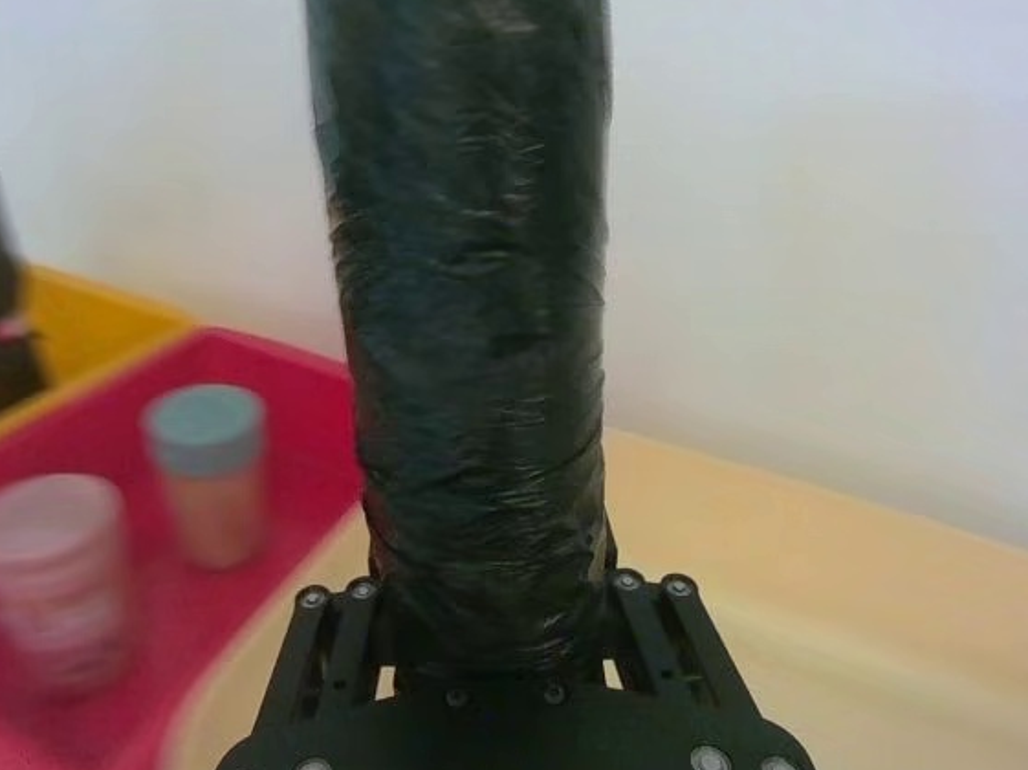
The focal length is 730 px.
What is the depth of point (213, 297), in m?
0.526
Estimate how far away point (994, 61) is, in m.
0.278
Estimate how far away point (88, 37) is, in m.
0.474
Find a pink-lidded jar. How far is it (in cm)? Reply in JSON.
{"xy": [43, 543], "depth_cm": 26.2}
